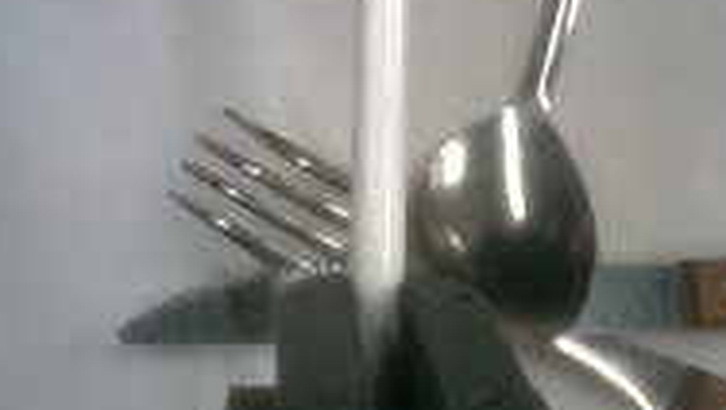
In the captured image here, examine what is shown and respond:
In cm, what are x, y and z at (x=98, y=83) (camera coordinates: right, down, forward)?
(-5.1, -2.3, 16.0)

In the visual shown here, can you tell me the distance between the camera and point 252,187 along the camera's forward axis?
0.532 feet

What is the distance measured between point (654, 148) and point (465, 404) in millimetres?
118

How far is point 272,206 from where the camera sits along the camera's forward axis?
16.2 cm

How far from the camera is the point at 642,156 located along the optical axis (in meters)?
0.177

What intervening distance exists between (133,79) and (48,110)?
1.7 cm

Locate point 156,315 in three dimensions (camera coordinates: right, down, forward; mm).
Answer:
(-38, 20, 150)

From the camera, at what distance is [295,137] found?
165 mm

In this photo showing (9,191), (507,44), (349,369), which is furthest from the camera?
(507,44)

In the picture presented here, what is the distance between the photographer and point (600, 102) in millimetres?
177

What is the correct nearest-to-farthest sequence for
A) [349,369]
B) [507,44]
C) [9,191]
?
[349,369] < [9,191] < [507,44]

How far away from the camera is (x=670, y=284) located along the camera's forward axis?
166 mm

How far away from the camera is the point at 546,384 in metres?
0.167

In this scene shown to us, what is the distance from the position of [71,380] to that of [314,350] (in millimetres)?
85

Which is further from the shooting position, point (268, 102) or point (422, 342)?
point (268, 102)

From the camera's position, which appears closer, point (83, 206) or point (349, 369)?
point (349, 369)

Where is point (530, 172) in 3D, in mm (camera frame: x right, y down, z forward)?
(30, -6, 158)

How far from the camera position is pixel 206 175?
16.1cm

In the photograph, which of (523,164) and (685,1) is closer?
(523,164)

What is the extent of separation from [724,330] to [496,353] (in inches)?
4.33

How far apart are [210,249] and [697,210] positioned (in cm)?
9.9

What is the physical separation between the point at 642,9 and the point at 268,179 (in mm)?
85

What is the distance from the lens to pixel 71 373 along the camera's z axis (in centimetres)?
15.3
